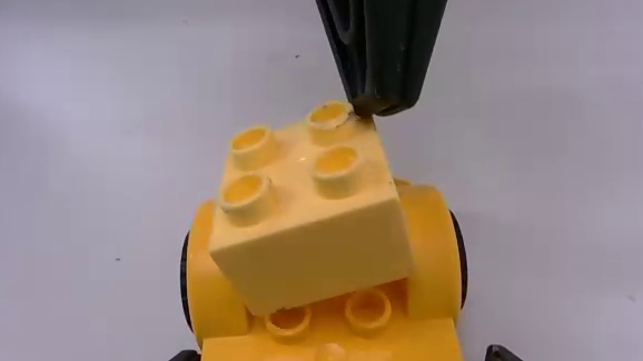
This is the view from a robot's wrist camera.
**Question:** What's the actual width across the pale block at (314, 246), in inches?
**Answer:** about 1.3 in

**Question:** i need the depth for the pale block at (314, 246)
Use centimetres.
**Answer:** about 7.4 cm

